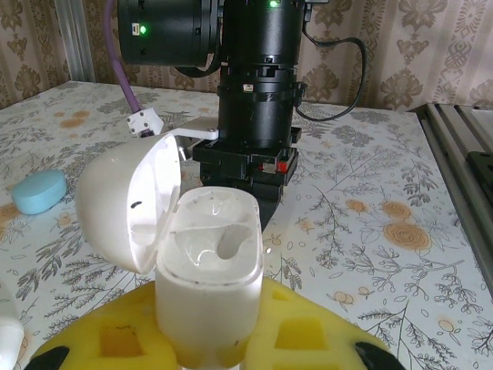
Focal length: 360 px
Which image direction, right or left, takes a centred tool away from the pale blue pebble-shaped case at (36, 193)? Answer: Right.
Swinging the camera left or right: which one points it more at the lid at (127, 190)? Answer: Left.
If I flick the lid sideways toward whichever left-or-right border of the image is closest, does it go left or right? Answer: Left.
